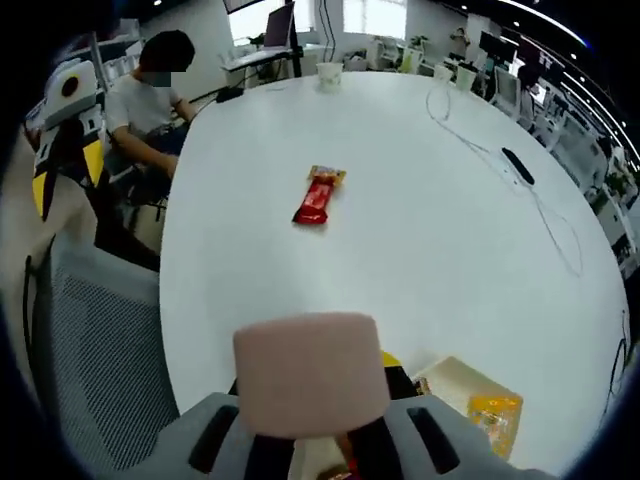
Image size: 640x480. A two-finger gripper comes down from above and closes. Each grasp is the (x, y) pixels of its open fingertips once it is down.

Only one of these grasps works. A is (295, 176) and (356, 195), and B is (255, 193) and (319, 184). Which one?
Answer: A

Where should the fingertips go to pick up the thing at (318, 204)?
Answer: [[299, 194], [339, 201]]

